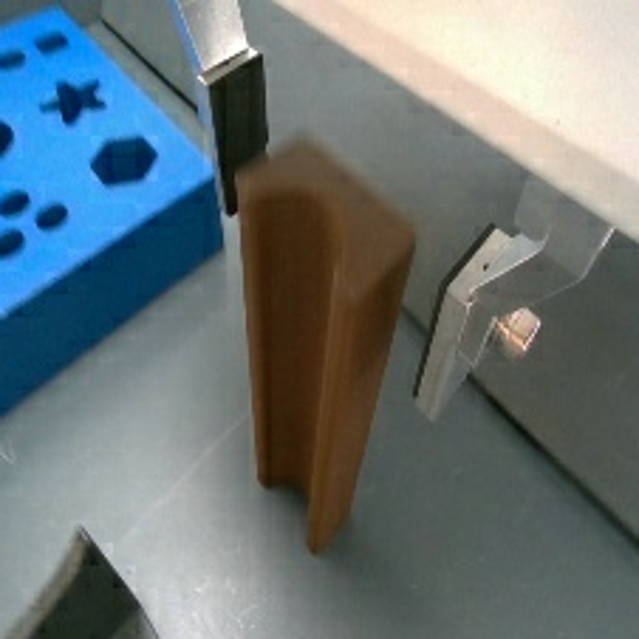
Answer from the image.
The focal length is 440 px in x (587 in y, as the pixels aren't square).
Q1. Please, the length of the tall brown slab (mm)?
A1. 142 mm

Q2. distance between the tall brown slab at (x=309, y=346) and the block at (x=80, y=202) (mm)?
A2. 184 mm

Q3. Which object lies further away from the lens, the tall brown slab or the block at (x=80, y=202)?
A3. the block

